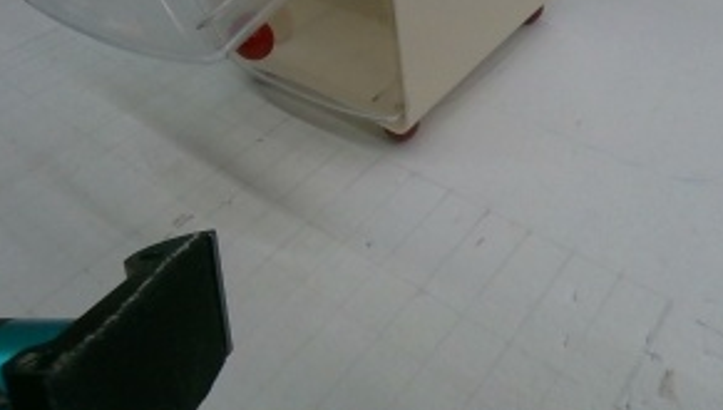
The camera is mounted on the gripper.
The camera depth at pixel (68, 205) is 0.259m.
The camera depth at the container at (445, 16) is 0.220m.
The camera depth at pixel (408, 334) is 0.189m.
The camera depth at pixel (428, 349) is 0.184m.
